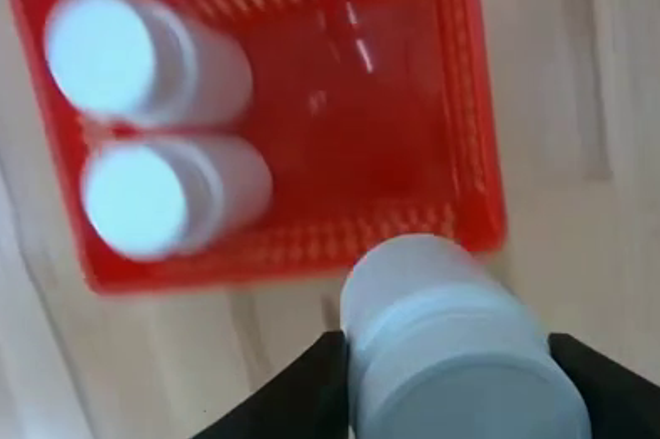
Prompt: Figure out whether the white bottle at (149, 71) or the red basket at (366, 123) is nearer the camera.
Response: the white bottle

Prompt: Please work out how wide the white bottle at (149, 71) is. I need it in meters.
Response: 0.038 meters

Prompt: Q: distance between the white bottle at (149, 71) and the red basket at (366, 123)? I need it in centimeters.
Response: 9.1 centimeters

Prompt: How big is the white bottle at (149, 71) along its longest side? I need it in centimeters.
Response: 7.3 centimeters

